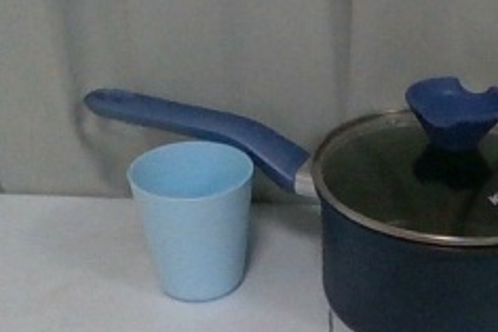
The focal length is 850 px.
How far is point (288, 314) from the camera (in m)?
0.54
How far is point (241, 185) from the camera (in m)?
0.51
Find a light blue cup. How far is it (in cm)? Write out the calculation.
Location: (199, 265)
Edges: (190, 142), (190, 299)
Span in pixels = 299 − 142 = 157 px
True span ≈ 10.3 cm
Distance = focal length × true span ÷ span in pixels = 850 × 10.3 ÷ 157 = 55.8 cm
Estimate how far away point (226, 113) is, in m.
0.57
